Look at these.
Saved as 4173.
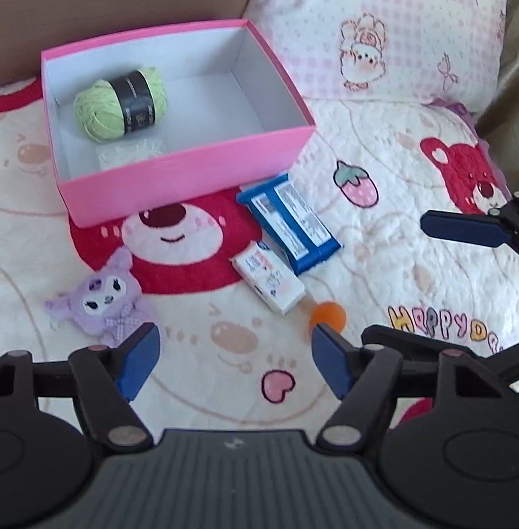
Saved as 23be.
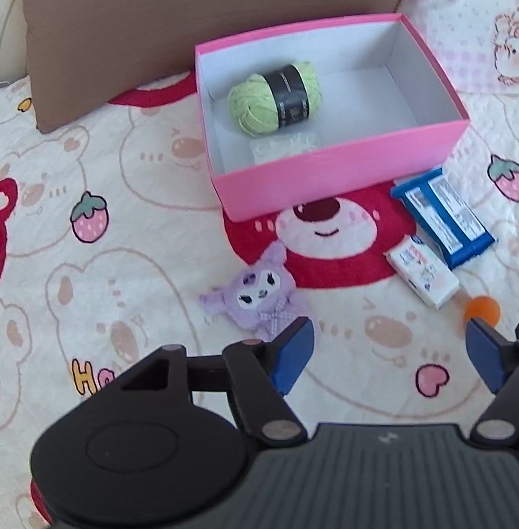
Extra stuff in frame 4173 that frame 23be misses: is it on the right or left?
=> right
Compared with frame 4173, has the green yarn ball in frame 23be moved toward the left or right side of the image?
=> right
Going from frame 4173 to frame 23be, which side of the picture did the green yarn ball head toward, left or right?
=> right
